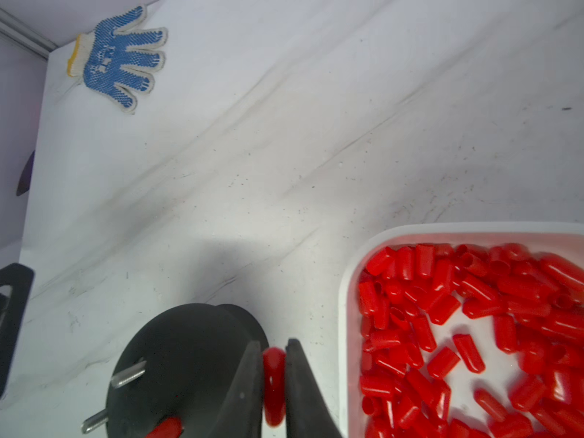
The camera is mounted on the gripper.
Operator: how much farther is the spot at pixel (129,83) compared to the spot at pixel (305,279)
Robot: 0.110 m.
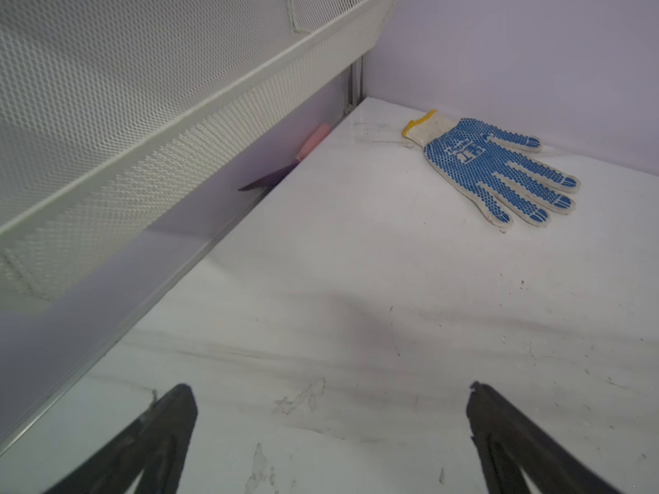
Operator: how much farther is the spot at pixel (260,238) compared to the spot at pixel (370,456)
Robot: 0.125 m.
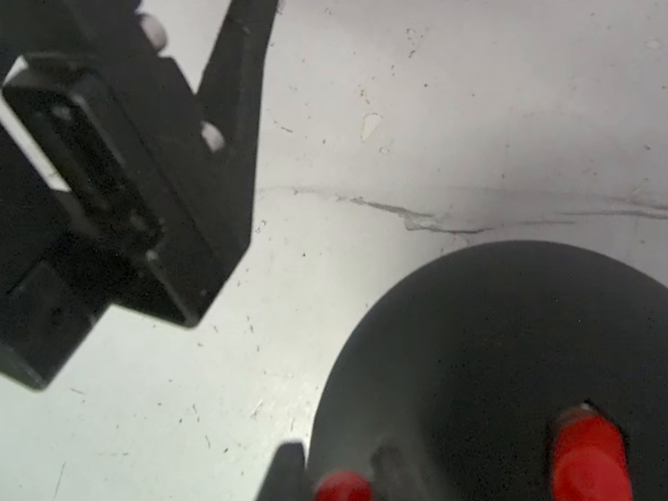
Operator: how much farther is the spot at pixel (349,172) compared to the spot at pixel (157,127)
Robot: 0.157 m.
